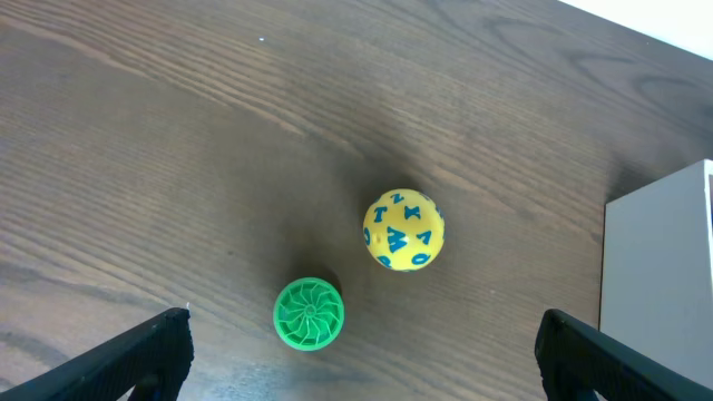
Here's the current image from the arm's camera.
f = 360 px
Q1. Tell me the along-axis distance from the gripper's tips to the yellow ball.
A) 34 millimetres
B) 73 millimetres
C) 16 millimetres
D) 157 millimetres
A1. D

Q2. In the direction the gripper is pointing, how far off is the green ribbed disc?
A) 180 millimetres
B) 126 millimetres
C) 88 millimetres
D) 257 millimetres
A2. B

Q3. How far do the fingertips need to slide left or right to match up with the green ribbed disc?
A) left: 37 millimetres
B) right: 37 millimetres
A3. A

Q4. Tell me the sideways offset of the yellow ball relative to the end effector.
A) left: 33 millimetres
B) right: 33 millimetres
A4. B

